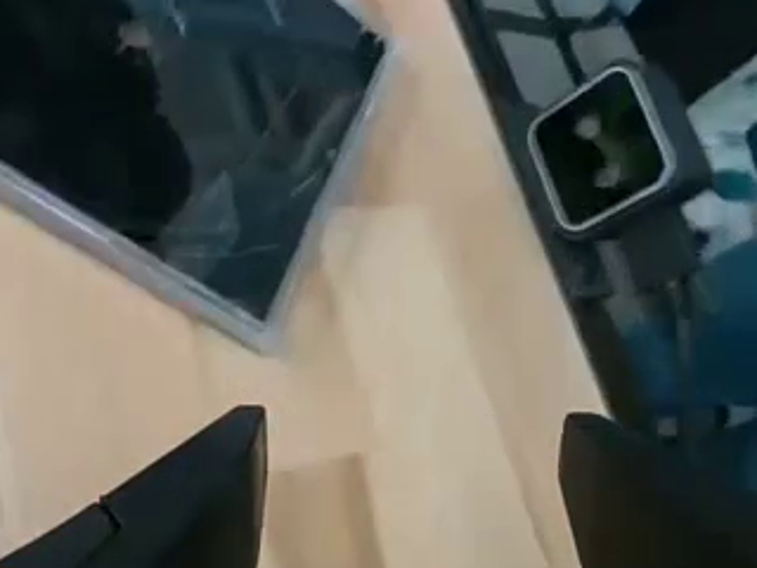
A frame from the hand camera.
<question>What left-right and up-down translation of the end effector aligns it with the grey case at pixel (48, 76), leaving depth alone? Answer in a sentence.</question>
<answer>Centering the claw on the grey case at pixel (48, 76) means moving it 8.7 centimeters left and 4.7 centimeters up.</answer>
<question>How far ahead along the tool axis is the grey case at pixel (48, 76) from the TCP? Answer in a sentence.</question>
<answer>The gripper's remaining advance to be level with the grey case at pixel (48, 76) is 9.9 centimeters.</answer>
